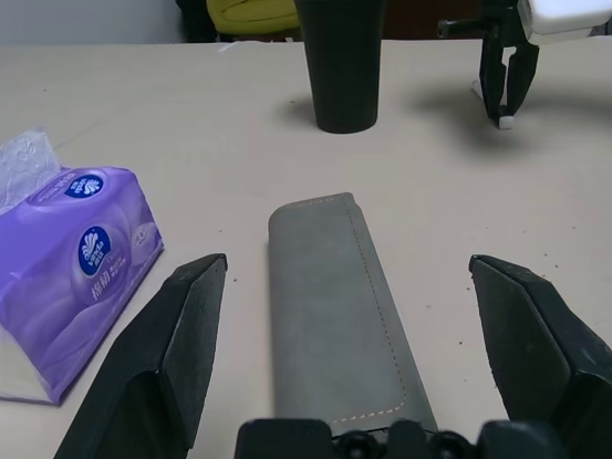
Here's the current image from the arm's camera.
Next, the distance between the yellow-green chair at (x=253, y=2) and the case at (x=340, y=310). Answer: 203.1cm
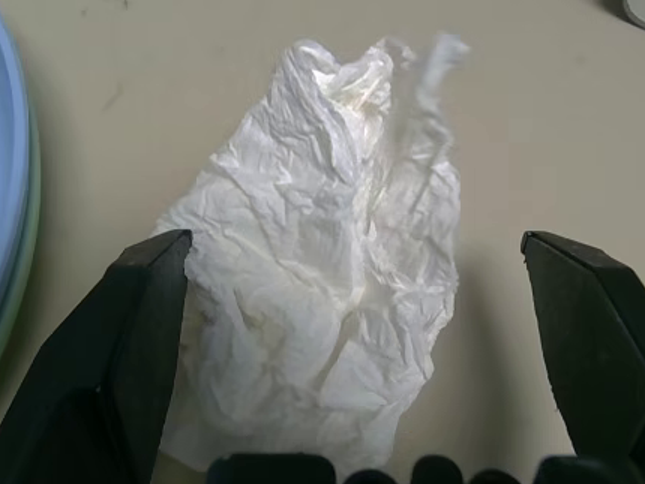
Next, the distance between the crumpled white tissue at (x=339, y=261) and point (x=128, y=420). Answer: 5.4cm
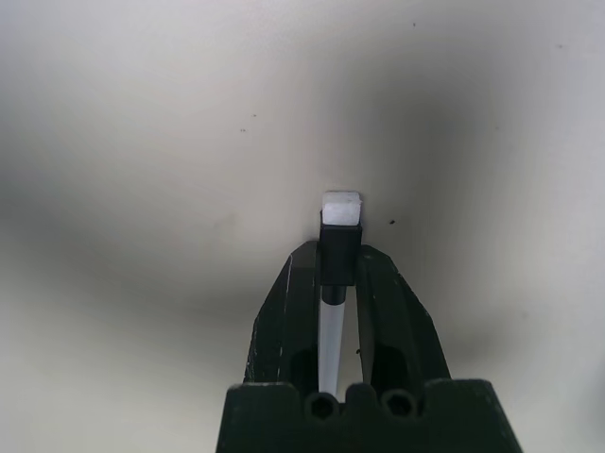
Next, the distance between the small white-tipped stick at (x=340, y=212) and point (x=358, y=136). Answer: 2.6cm
